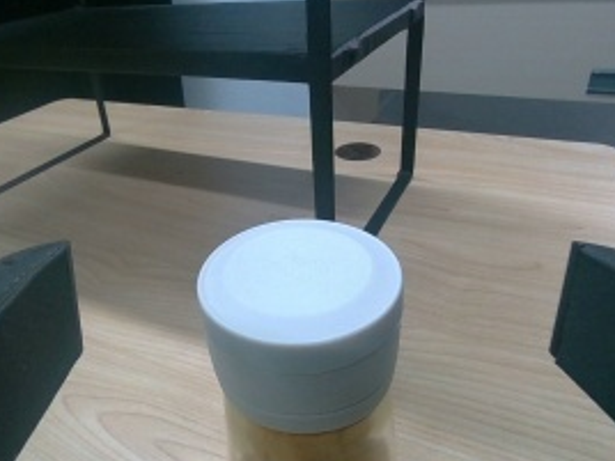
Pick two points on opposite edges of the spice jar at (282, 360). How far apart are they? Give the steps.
Real span ≈ 5.0 cm
Edges: (212, 360), (395, 360)
Span in the image = 395 - 212 = 183 px
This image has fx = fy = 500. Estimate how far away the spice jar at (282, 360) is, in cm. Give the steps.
Depth = focal length × real span / span in the image = 500 × 5.0 / 183 = 13.7 cm
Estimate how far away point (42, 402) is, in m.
0.082
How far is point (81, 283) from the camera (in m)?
0.484
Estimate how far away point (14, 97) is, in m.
1.163
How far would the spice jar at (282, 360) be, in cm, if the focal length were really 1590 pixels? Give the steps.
Depth = focal length × real span / span in the image = 1590 × 5.0 / 183 = 43.4 cm
